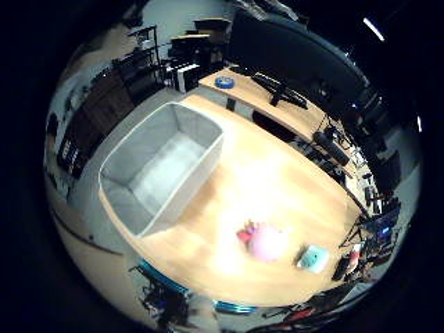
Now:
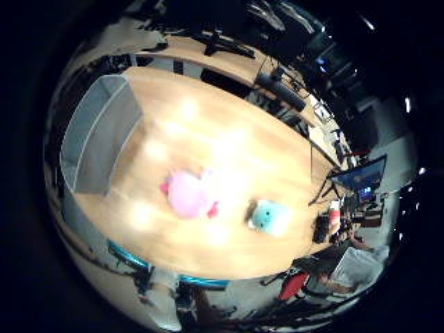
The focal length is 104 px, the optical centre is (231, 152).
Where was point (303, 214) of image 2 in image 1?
[332, 256]
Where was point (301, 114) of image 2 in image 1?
[344, 167]
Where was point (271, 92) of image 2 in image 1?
[324, 148]
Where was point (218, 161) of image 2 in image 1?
[284, 214]
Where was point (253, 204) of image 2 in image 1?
[302, 248]
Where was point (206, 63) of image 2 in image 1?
[273, 115]
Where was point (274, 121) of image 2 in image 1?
[324, 175]
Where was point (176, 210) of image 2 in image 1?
[255, 255]
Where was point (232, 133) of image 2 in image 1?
[295, 189]
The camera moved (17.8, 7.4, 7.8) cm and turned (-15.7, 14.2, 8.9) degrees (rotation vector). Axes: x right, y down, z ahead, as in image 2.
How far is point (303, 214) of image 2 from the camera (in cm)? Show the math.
Match in image 1: (332, 256)
Lens distortion: too large to triangulate
Estimated depth ≈ 40.2 cm
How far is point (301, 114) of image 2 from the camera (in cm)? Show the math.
Match in image 1: (344, 167)
Lens distortion: too large to triangulate
Estimated depth ≈ 49.6 cm
